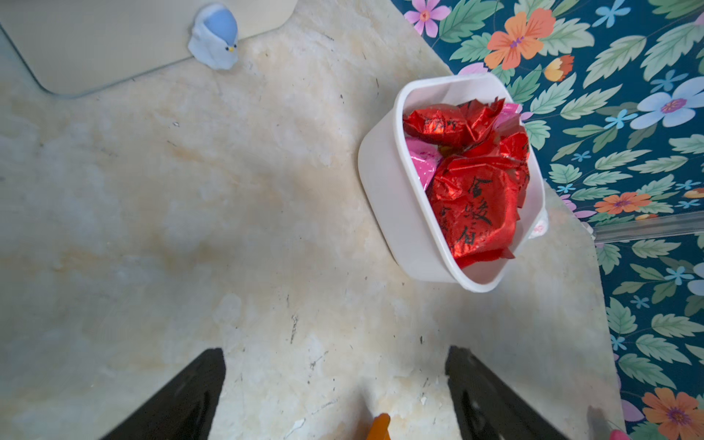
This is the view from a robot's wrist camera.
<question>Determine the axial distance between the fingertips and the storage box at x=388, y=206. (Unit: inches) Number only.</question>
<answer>4.8</answer>
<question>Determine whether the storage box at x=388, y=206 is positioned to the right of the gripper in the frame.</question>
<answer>yep</answer>
